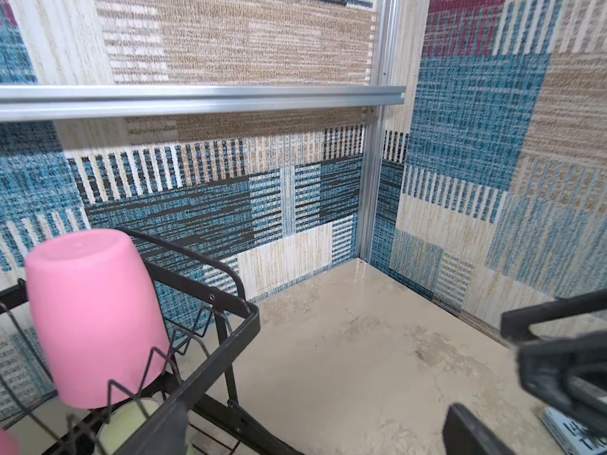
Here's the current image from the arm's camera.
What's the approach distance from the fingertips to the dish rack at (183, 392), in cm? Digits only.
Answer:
5
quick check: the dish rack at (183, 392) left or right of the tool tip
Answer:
left
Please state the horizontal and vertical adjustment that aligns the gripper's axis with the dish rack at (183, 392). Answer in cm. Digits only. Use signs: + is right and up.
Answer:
[-7, -5]
